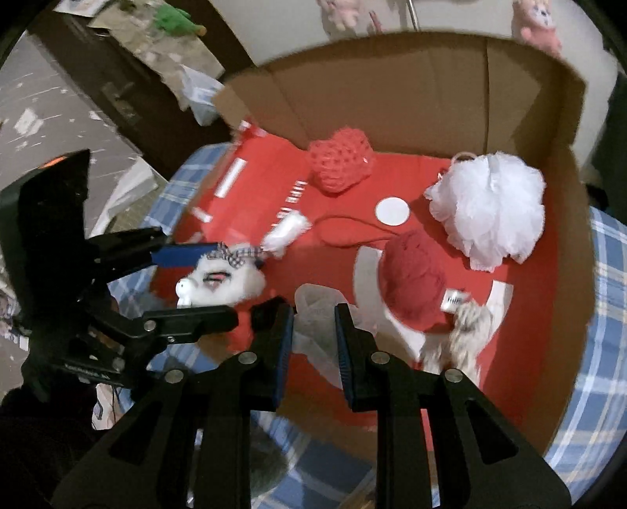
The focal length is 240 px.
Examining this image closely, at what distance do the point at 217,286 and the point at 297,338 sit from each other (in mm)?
57

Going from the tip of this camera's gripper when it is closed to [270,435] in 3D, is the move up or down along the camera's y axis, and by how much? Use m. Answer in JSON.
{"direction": "down", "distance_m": 0.123}

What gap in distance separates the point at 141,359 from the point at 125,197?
966mm

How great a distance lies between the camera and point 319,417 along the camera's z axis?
13.6cm

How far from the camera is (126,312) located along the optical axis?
0.34m

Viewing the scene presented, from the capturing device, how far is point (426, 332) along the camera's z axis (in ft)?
0.51

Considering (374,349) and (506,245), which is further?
(506,245)

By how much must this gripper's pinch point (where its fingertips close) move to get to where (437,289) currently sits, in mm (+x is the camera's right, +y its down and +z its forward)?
(79, -11, 9)

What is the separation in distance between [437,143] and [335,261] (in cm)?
15.6

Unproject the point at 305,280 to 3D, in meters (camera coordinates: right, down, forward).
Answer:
(-0.006, 0.028, 0.217)

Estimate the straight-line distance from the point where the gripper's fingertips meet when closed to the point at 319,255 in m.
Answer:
0.10

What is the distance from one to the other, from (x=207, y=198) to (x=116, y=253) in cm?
14.7

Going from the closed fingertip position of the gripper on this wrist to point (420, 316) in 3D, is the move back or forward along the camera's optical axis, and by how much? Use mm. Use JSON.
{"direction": "forward", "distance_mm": 20}

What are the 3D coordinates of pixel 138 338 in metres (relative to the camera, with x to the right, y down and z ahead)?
(-0.084, 0.043, 0.090)

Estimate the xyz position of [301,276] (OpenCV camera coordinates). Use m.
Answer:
(-0.009, 0.024, 0.220)

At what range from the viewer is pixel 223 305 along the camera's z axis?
4.79 inches

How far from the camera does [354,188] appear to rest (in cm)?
24.3

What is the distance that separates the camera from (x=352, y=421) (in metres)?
0.14

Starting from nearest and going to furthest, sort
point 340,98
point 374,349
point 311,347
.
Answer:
point 374,349 → point 311,347 → point 340,98

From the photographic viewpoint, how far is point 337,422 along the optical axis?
0.435 ft

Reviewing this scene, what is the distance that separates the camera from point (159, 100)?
75.8 cm

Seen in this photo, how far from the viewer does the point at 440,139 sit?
0.19m

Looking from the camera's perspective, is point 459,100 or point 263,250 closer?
point 459,100

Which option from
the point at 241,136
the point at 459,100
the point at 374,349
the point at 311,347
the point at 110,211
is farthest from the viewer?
the point at 110,211

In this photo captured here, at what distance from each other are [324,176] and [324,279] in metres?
0.09

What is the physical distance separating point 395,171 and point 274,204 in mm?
145

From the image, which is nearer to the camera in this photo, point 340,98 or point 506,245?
point 506,245
